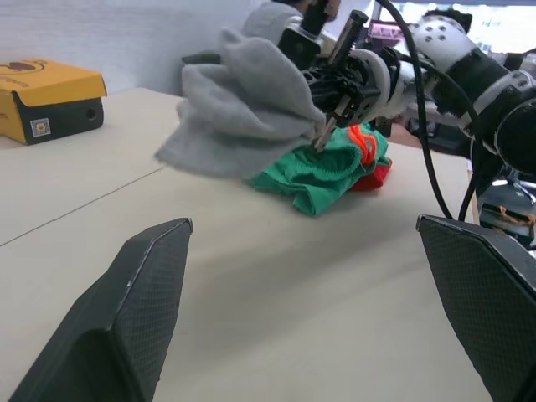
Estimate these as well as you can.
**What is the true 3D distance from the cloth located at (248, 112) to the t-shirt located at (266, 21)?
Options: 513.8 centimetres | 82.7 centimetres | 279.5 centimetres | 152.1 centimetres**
82.7 centimetres

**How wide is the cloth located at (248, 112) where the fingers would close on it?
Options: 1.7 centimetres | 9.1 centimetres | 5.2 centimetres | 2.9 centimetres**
9.1 centimetres

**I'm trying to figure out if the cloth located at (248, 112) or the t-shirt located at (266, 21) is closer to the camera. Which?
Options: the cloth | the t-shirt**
the cloth

